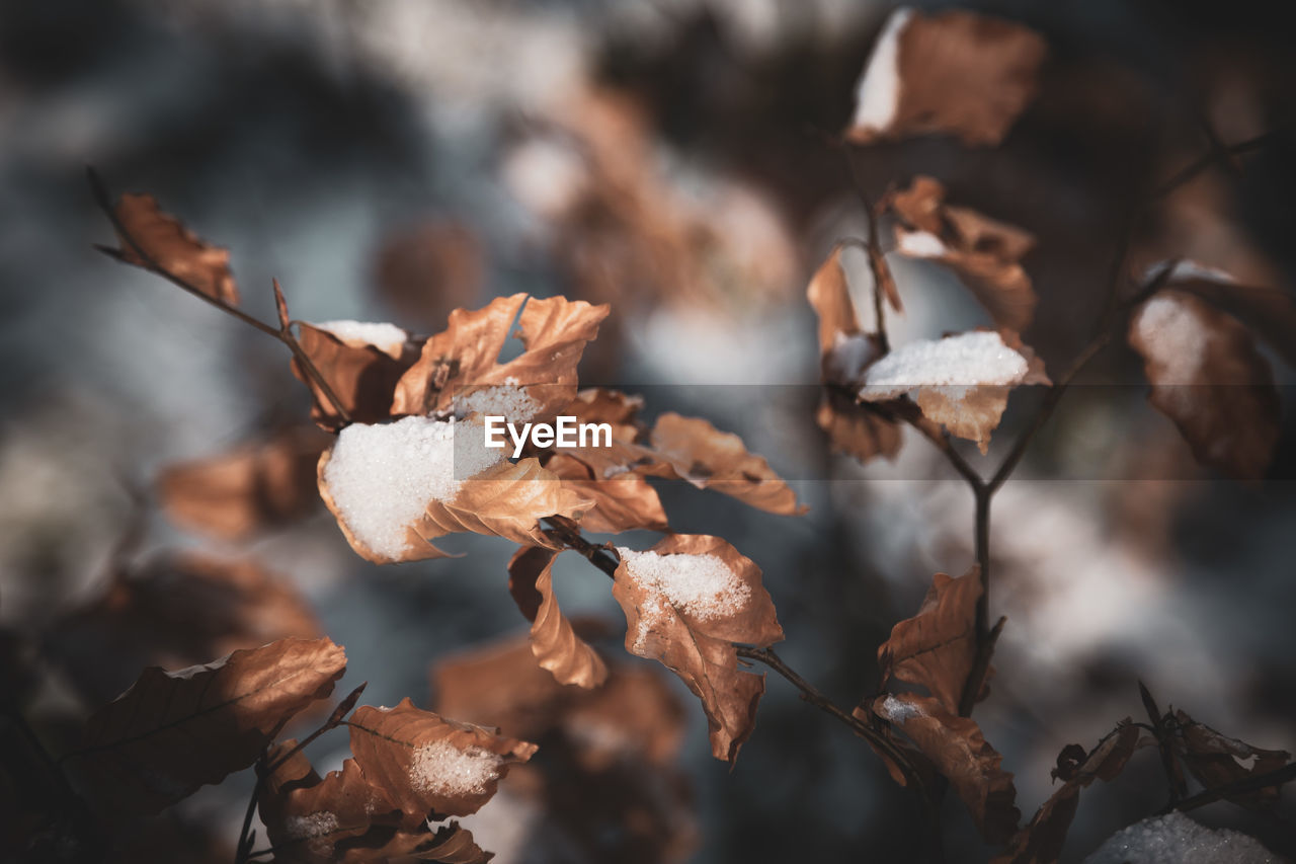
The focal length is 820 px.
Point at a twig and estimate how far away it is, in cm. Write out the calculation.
Pixel: (205, 296)
Edge pixels: (86, 176), (350, 418)
Size in the image = sqrt((350 - 86)^2 + (418 - 176)^2) = 358 px
True size ≈ 7.9 cm
Depth = focal length * true size / size in the image = 820 * 7.9 / 358 = 18.1 cm
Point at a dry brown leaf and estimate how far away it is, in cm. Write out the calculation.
Pixel: (197, 721)
Edge pixels: (83, 781), (342, 651)
Size in the image = sqrt((342 - 83)^2 + (781 - 651)^2) = 290 px
True size ≈ 6.3 cm
Depth = focal length * true size / size in the image = 820 * 6.3 / 290 = 17.8 cm
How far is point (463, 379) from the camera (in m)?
0.195
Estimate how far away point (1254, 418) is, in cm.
23.1
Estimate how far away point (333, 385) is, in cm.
20.3
